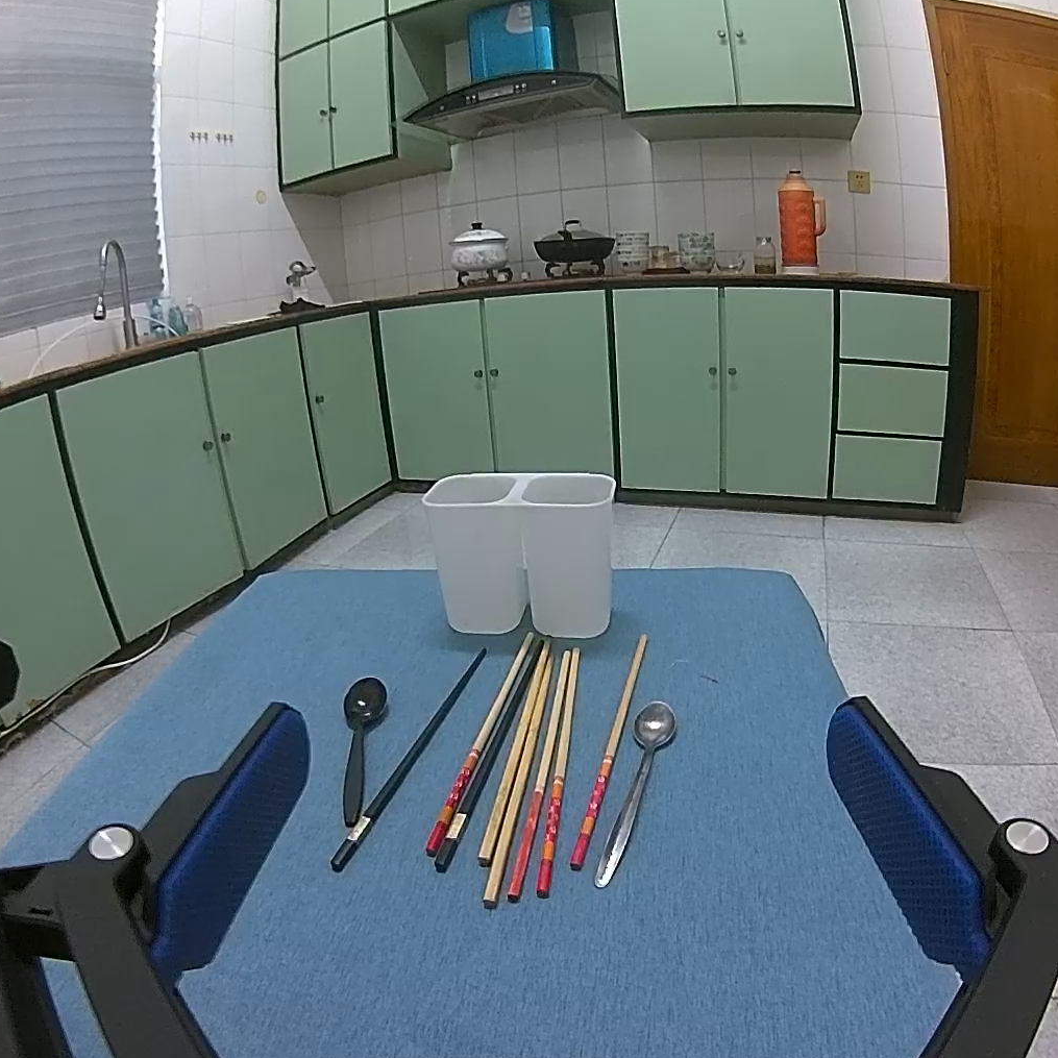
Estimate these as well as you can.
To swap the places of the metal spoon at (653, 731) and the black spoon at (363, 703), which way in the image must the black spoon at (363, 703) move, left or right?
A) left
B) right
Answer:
B)
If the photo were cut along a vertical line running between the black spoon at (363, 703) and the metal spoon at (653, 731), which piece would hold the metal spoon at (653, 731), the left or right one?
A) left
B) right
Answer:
B)
